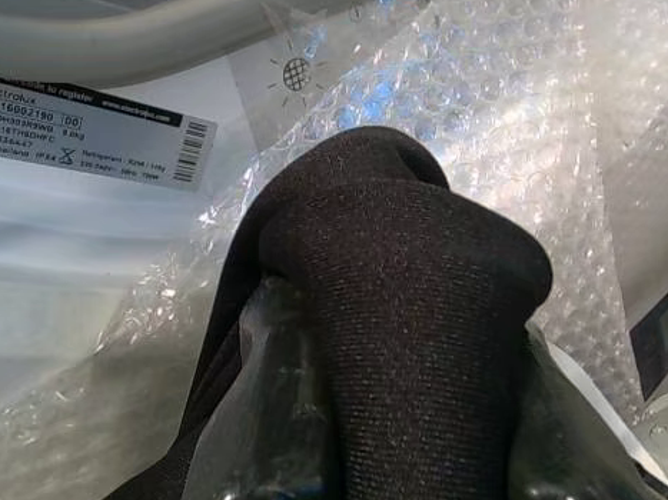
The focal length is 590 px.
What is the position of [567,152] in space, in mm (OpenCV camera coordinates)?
(82, -34, 202)

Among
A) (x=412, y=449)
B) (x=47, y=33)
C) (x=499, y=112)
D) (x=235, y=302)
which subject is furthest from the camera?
(x=499, y=112)

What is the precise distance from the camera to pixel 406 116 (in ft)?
0.591

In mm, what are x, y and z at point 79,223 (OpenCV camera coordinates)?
(-70, -7, 159)

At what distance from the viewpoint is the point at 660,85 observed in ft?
0.805

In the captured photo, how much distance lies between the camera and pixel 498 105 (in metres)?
0.189

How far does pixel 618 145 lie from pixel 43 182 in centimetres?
21.7

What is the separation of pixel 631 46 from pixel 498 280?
209 millimetres

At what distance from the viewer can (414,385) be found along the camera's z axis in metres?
0.060

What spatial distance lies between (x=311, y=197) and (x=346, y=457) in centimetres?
3.4

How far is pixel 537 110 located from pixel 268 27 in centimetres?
9.6

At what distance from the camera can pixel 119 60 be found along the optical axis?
0.150 m

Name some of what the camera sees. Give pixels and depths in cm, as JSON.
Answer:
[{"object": "cloth", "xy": [414, 282], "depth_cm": 6.4}]

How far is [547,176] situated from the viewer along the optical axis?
0.645 ft

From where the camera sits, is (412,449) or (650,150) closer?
(412,449)

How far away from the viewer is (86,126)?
156mm

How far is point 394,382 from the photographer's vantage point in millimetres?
60

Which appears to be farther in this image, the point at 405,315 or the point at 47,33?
the point at 47,33
